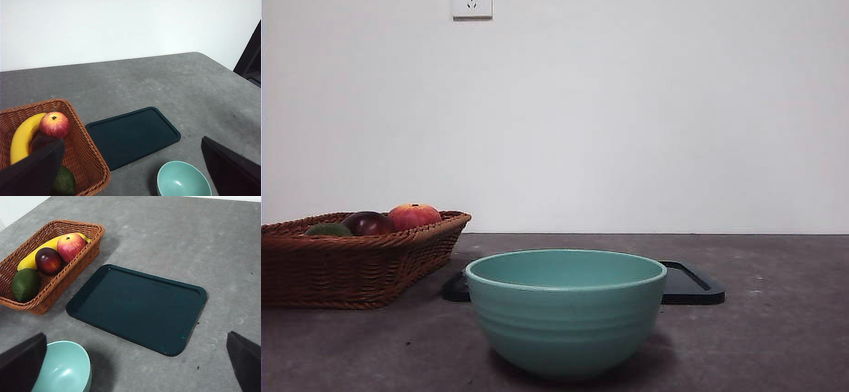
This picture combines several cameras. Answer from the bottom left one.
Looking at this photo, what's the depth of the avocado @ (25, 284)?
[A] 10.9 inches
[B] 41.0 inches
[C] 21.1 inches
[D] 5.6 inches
[C]
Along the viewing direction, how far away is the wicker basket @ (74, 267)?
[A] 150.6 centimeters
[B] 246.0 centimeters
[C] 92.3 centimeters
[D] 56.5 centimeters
[D]
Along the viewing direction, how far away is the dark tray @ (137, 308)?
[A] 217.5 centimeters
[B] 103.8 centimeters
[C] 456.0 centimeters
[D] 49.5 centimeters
[D]
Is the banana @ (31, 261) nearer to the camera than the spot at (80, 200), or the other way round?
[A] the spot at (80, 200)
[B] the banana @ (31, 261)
[B]
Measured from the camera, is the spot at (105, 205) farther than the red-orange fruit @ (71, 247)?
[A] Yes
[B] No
[A]
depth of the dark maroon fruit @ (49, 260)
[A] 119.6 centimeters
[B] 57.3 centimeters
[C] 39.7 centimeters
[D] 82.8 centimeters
[B]
